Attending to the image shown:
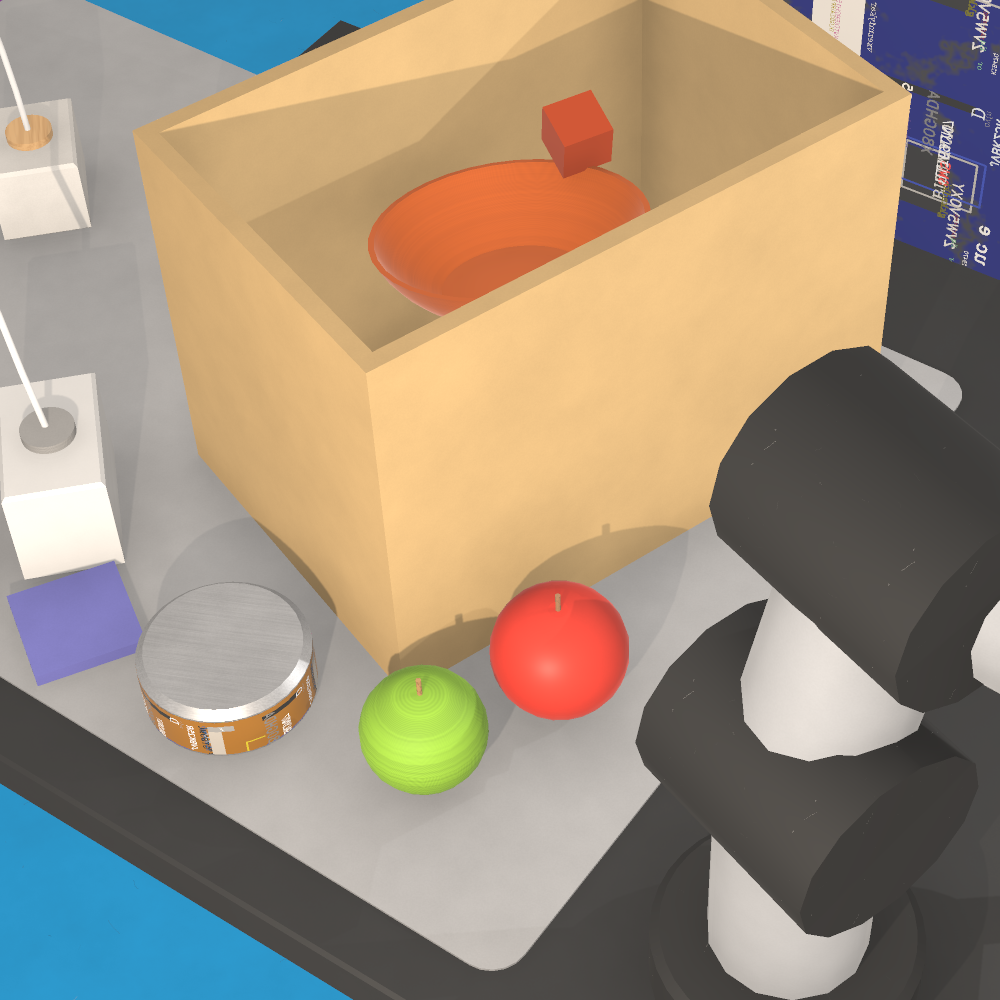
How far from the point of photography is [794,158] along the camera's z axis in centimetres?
101.6

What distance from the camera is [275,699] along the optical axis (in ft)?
3.463

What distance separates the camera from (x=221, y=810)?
1054mm

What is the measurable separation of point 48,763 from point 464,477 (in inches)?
9.82

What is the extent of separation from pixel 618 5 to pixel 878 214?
192 millimetres

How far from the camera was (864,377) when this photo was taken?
0.786 meters

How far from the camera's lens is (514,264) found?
1132 millimetres

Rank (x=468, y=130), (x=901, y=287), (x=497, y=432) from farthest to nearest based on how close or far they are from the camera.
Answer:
(x=901, y=287) → (x=468, y=130) → (x=497, y=432)

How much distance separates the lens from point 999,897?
1.008 meters

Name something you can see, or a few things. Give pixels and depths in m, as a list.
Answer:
- tile (75, 622): 1.124 m
- bowl (493, 227): 1.151 m

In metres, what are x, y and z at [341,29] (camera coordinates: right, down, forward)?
(-0.102, -0.304, 1.457)

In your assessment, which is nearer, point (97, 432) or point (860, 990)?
point (860, 990)

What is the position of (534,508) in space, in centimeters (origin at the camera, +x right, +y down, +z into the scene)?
(1.6, 0.4, 106.4)

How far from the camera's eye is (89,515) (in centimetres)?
112.5

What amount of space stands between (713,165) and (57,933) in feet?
3.013

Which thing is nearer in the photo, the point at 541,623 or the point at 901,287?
the point at 541,623

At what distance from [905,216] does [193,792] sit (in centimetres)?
70.8

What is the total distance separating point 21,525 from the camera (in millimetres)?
1122
